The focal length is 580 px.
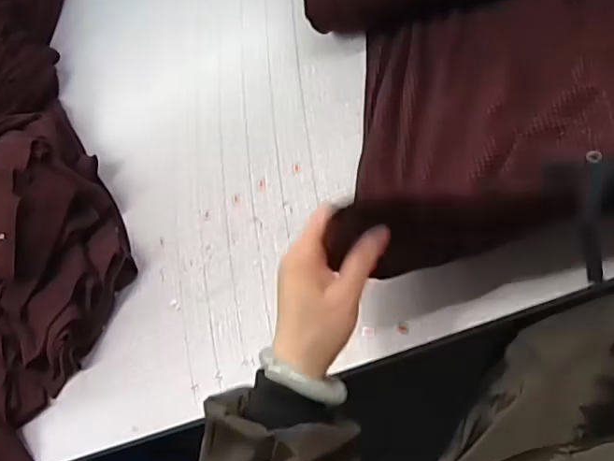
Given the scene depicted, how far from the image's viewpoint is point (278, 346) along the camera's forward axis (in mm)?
401

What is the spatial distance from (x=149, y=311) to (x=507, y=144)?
0.444 m

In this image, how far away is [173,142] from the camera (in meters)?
0.738

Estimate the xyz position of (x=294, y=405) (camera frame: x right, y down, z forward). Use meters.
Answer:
(-0.014, 0.127, 0.417)

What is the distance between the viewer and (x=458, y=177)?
0.453 m

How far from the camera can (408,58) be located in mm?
550

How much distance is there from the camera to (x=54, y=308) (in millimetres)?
692

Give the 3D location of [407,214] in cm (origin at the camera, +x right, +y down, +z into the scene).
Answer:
(6.6, -1.0, 37.4)

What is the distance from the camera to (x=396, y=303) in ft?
1.613

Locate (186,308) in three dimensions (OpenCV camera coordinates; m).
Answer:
(-0.138, 0.081, 0.632)

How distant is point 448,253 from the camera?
0.403 m

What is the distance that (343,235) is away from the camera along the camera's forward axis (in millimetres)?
393

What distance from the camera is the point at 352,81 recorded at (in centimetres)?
60.3
